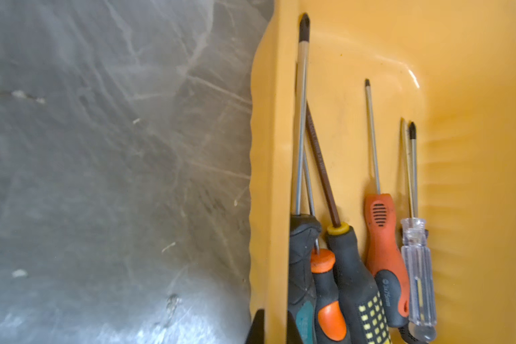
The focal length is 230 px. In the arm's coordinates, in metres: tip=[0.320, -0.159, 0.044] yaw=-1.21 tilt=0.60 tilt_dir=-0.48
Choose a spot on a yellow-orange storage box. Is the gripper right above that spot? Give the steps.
Yellow-orange storage box: pixel (469, 139)
Spot straight below the gripper: (239, 283)
Gap right in the picture ≈ 0.150 m
Gap up in the picture ≈ 0.080 m
Picture right, in the arm's axes = (cos(yaw), sin(yaw)) = (cos(-1.21), sin(-1.21)) = (0.353, -0.936)
Picture up, in the arm's axes = (-sin(yaw), cos(yaw)) = (0.936, 0.353)
Move = gap right * picture right + gap up * picture up = 0.150 * (0.353, -0.936) + 0.080 * (0.936, 0.353) = (0.128, -0.112) m
Target = tip + move = (0.320, -0.159) + (0.128, -0.112) = (0.448, -0.271) m
Length of the move = sqrt(0.128^2 + (-0.112)^2) = 0.170 m
Lined up (within 0.02 m)? 0.170 >= 0.02, so no
